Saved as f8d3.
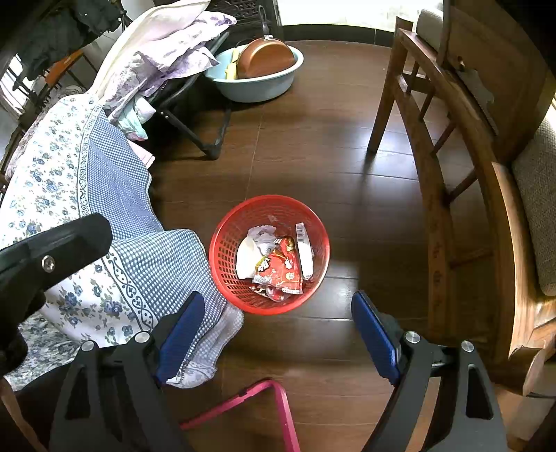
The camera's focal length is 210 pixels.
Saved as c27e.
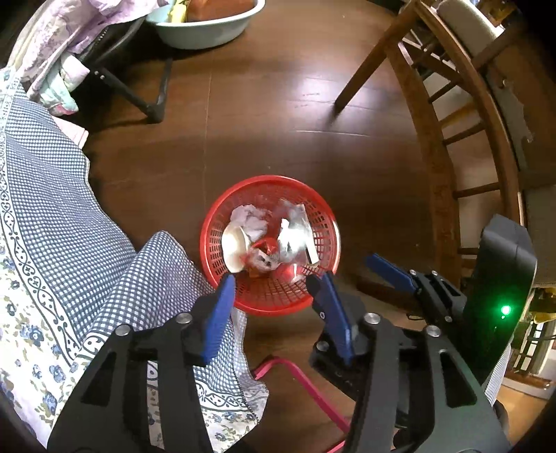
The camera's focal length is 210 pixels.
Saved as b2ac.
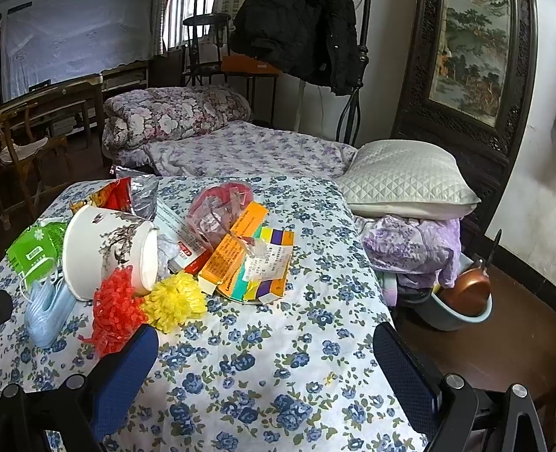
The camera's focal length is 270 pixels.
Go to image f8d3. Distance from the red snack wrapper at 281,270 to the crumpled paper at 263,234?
Roughly 3.6 inches.
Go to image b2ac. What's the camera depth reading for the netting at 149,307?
It's about 6.8 inches away.
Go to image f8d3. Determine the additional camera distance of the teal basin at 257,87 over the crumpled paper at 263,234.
7.0 inches behind.
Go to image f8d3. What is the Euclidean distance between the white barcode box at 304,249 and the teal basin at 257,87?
My estimate is 23.7 inches.
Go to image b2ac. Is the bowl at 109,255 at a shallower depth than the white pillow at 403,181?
yes
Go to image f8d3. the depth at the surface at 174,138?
It's 29.5 inches away.
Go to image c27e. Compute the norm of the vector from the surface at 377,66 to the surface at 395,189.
The distance is about 13.9 inches.
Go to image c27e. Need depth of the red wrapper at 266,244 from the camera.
It's about 13.9 inches away.
